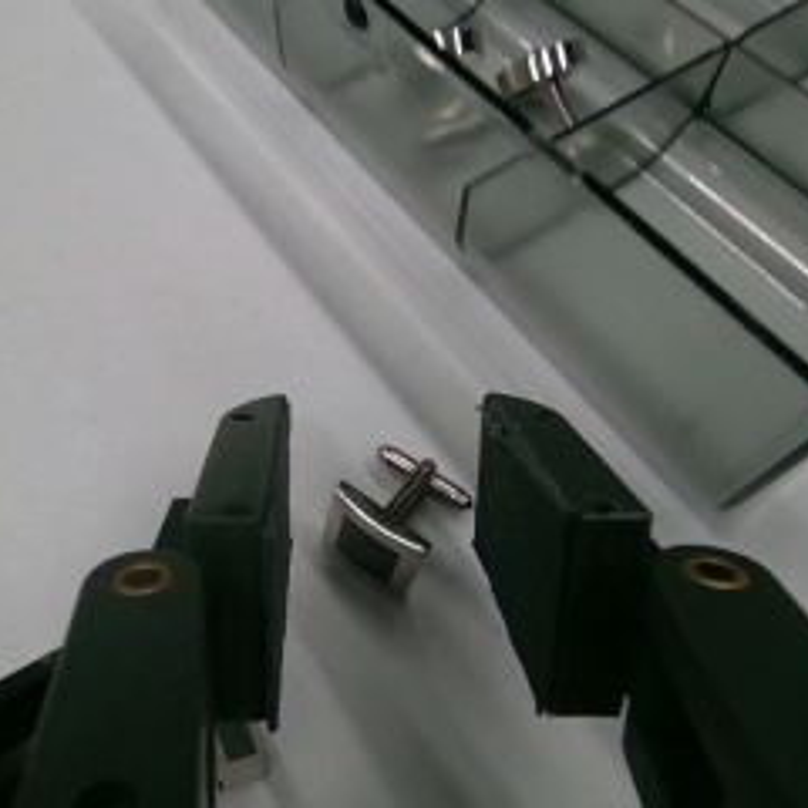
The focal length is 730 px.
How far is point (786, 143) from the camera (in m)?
0.14
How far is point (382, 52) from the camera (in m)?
0.12
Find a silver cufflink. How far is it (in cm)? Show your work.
Position in the image: (372, 540)
Opposite edges: (351, 566), (430, 461)
Span in the image = √((430 - 351)² + (566 - 461)²) = 131 px
True span ≈ 2.1 cm
Distance from the camera = focal length · true span / span in the image = 730 · 2.1 / 131 = 11.7 cm
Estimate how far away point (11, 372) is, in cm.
13.6
